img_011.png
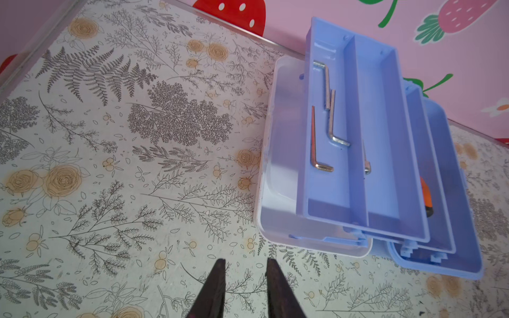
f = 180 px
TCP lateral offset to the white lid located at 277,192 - Right 5.1cm
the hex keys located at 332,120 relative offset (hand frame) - Right 9.7cm, then up 4.2cm, then forward 13.6cm
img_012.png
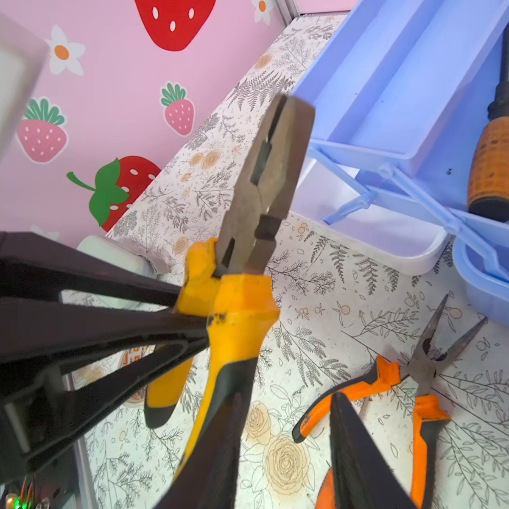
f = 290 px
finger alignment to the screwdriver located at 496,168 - Right 11.9cm, then up 5.3cm
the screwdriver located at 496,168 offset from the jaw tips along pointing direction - 9.6cm
